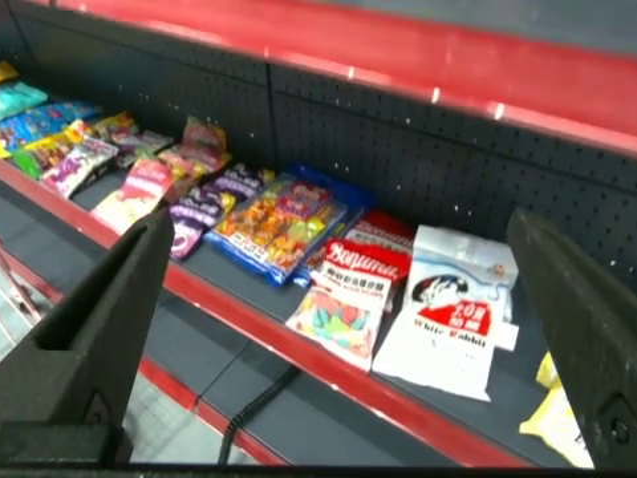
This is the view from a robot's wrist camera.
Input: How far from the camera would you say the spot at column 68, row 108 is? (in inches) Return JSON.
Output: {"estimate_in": 40.7}
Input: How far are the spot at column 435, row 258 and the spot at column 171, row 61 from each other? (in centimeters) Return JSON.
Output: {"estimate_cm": 63.2}
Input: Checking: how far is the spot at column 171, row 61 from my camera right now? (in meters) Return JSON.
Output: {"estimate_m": 0.849}
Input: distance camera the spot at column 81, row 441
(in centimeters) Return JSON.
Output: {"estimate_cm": 6.2}
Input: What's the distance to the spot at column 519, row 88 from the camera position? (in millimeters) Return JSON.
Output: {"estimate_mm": 236}
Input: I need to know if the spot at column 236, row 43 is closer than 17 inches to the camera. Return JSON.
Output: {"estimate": true}
